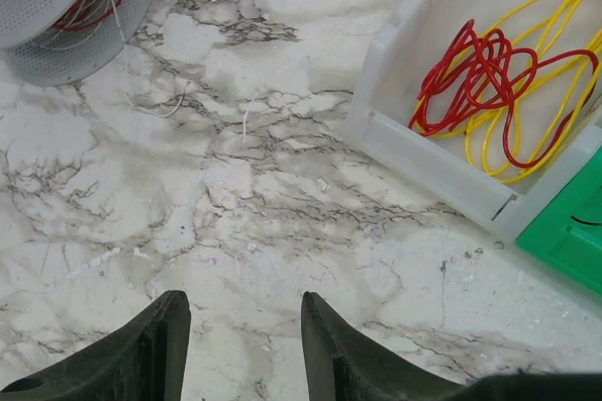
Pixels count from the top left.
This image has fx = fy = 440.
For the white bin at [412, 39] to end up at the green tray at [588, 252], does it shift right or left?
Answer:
Right
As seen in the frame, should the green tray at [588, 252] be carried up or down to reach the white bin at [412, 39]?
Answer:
Up
